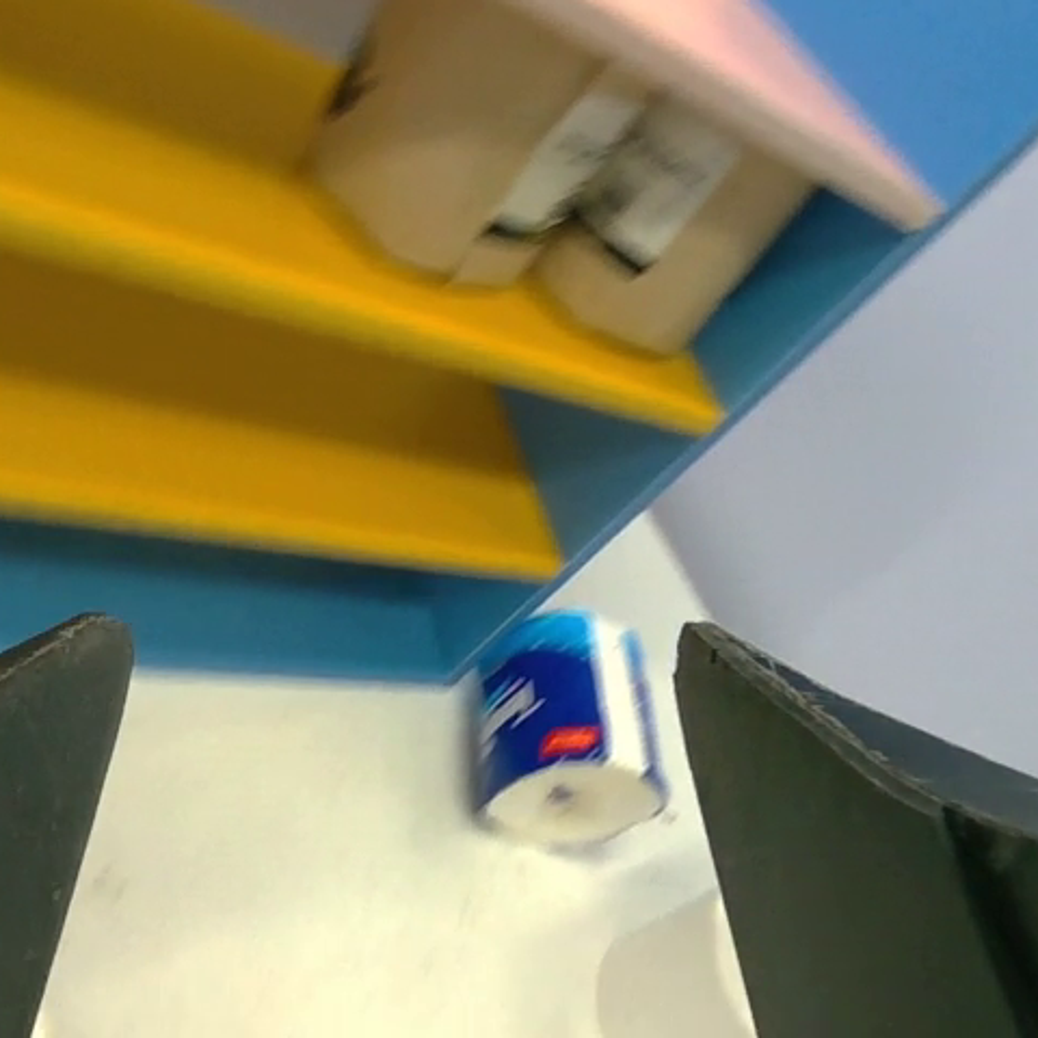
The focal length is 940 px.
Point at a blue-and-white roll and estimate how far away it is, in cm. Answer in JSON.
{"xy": [571, 779], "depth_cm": 53.4}
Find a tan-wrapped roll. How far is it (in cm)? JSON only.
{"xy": [483, 113], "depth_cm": 34.1}
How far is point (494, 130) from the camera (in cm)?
34.4
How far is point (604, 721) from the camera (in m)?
0.538
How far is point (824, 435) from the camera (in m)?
0.825
